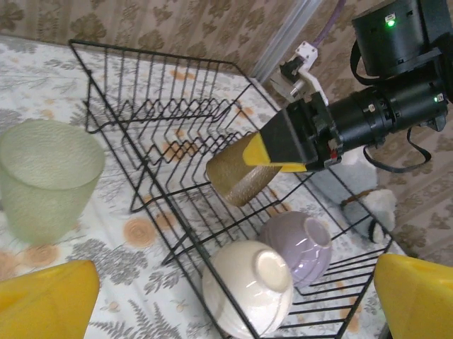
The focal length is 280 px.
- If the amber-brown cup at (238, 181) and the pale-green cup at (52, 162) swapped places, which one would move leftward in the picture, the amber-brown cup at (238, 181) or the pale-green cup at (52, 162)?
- The amber-brown cup
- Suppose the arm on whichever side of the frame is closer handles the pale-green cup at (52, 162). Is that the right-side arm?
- No
